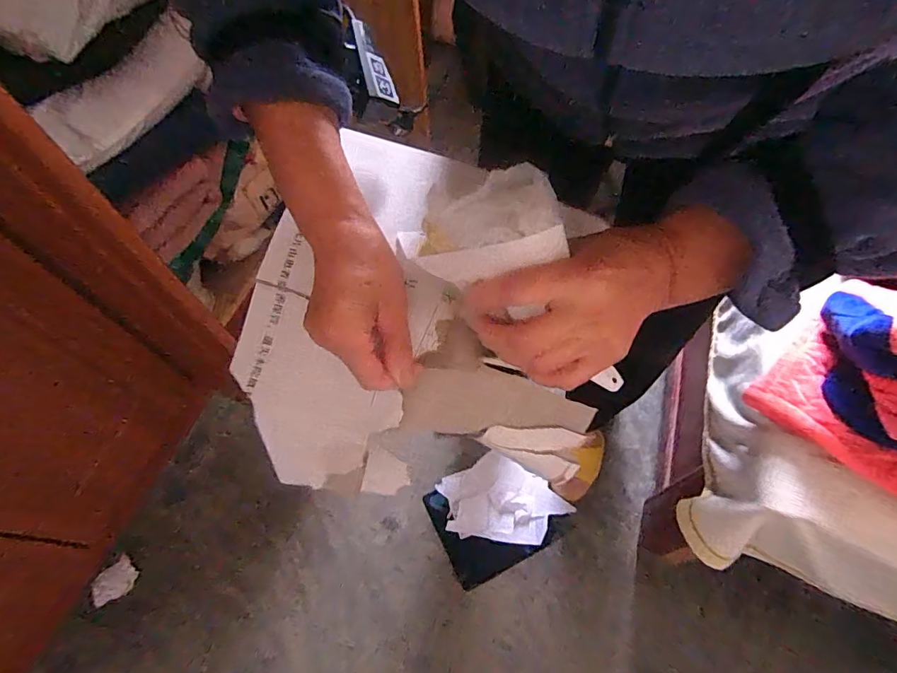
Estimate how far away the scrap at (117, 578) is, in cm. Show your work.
Opposite edges: (91, 603), (135, 567)
Actual span ≈ 11.0 cm
Span in the image = √((135 - 91)² + (603 - 567)²) = 57 px
Focal length ≈ 480 px
Distance from the camera = focal length × actual span / span in the image = 480 × 11.0 / 57 = 92.6 cm
